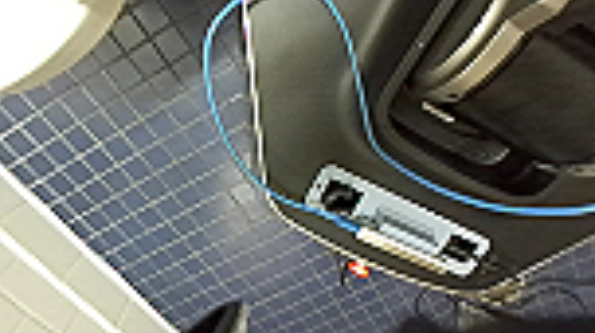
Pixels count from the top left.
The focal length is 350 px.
> Is the port plate at <401, 225> nearer the camera than the blue mosaic floor at <146, 186> is? Return a boolean.
true
> how far away is the surface at <84, 150> from the camera in this shot
26.5 inches
> Quick one: depth of the surface at <1, 123>?
25.2 inches
> Along the viewing direction, how far away is the surface at <369, 45>?
12.6 inches
> What's the depth of the surface at <45, 284> in this frame?
24.9 inches
